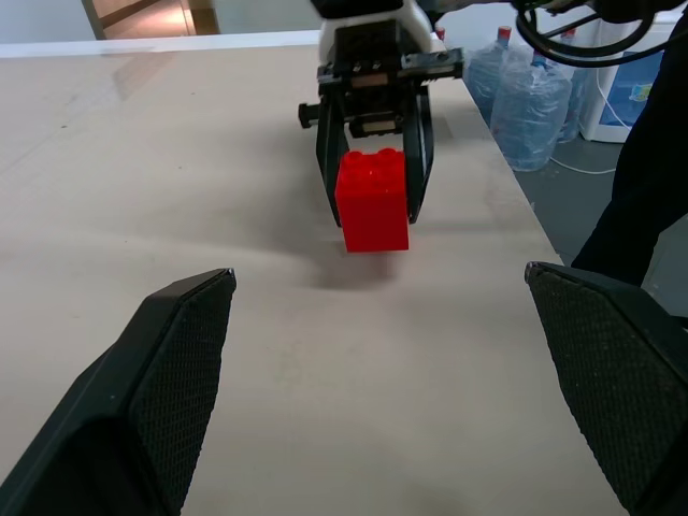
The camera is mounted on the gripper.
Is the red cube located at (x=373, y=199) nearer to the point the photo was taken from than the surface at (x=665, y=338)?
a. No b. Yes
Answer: a
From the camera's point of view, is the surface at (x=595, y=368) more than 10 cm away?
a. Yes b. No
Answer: b
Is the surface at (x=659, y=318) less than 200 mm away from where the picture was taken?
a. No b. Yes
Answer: b
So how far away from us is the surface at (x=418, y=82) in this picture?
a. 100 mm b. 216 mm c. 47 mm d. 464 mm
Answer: b
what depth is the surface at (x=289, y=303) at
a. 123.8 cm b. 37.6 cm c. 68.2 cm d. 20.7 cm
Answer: d
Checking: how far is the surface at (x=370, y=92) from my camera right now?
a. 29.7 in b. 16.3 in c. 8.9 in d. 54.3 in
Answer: c
